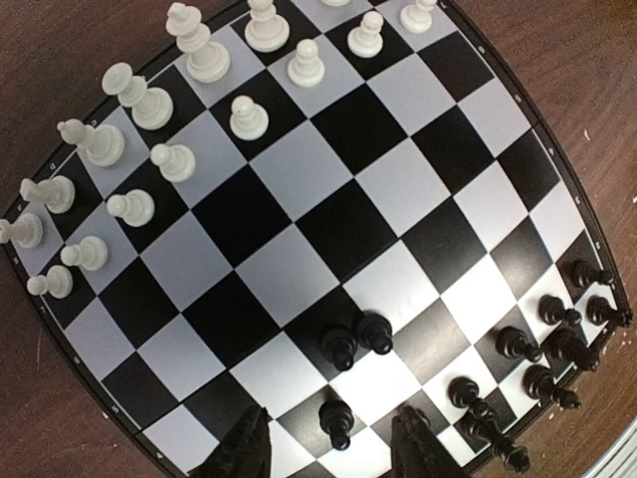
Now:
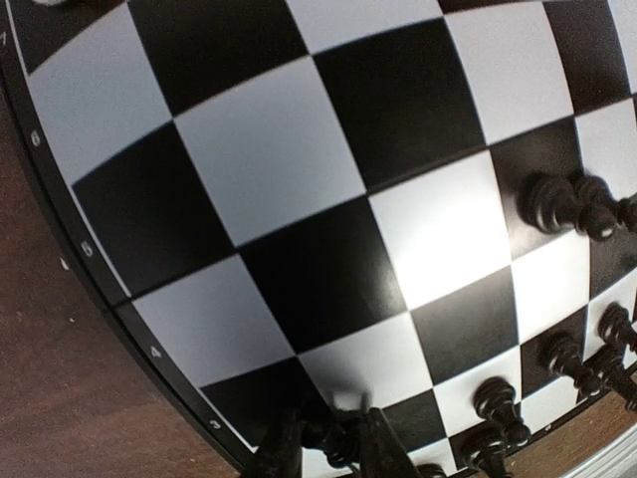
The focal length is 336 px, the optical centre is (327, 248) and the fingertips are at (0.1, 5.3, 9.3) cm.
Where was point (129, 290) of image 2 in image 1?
[140, 426]
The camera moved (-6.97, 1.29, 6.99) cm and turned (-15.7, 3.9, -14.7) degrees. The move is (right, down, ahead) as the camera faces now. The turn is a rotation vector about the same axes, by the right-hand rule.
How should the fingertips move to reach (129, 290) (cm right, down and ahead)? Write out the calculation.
In image 1: (140, 426)
Lens distortion: too large to triangulate
Estimated depth ≈ 7.5 cm
Right of the camera ≈ -5.0 cm
Down from the camera ≈ 1.0 cm
Offset = (right, down, depth) - fingertips = (-5.0, 1.0, 7.5) - (0.1, 5.3, 9.3) = (-5.1, -4.3, -1.8) cm
Between the fingers? no
